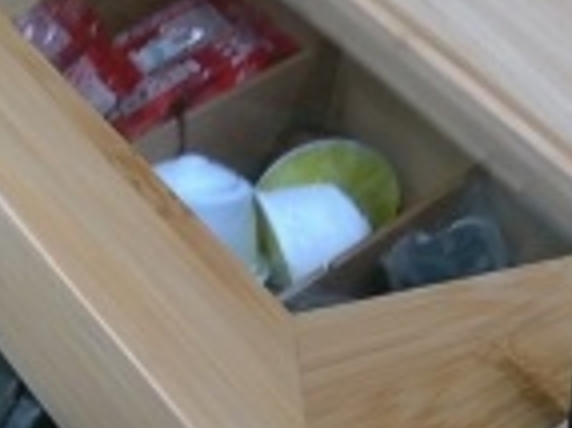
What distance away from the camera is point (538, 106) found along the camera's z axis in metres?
0.40

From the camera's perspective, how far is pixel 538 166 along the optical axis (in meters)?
0.28

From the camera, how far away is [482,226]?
26.4 centimetres

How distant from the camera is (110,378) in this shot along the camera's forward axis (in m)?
0.07

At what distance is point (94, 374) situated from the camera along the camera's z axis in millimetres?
75

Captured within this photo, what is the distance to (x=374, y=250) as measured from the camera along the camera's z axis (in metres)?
0.25

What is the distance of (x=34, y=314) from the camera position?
0.08 m

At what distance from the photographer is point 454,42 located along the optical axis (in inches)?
16.66

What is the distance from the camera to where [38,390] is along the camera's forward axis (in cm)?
7.9
